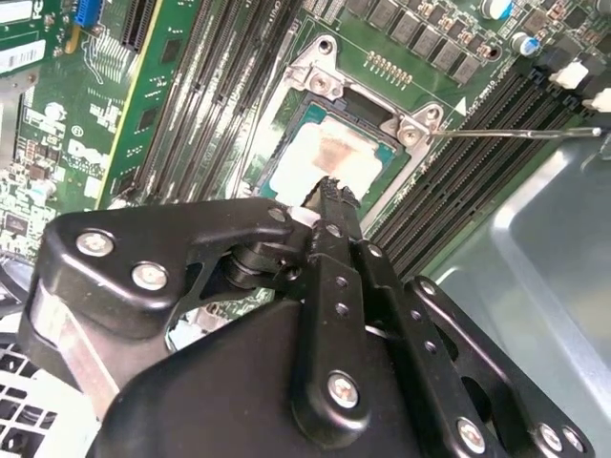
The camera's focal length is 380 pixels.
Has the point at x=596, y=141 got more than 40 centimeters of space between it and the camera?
No.

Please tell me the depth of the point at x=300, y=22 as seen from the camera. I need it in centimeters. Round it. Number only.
15

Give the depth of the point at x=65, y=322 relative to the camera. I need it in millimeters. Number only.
66

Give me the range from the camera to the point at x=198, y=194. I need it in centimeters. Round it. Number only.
19

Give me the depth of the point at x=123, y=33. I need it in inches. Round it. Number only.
6

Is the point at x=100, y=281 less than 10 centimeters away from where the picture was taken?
Yes.

